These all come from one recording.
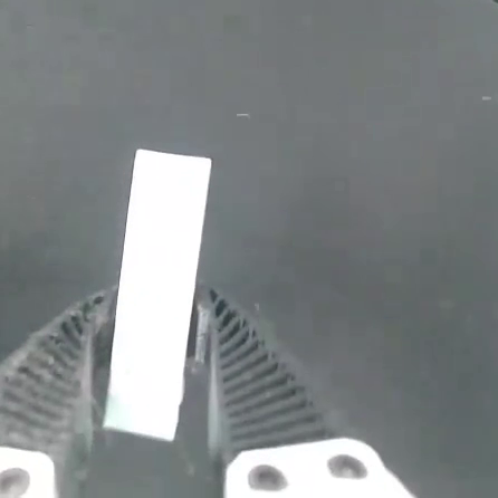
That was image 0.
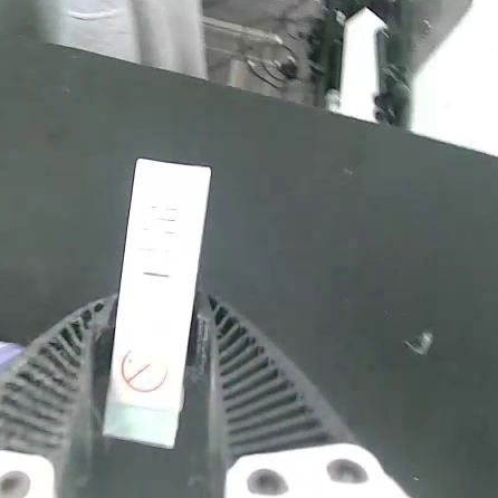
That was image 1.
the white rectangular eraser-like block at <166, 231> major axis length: 66mm
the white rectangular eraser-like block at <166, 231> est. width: 17mm
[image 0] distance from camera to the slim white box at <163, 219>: 123mm
